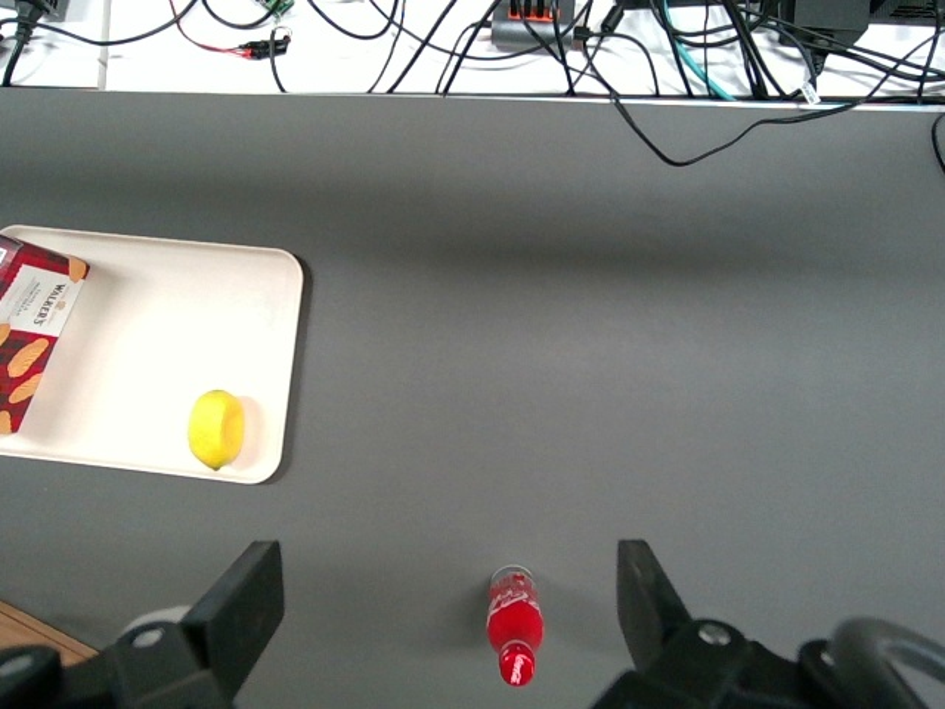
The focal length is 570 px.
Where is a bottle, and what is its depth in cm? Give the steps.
Location: (513, 624)
Edges: (488, 626), (542, 626)
Apparent size = 542 - 488 = 54 px
Actual size ≈ 4.8 cm
Depth = focal length * actual size / apparent size = 570 * 4.8 / 54 = 50.7 cm
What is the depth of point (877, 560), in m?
0.62
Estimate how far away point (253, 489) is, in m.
0.64
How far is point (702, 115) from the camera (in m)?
0.67
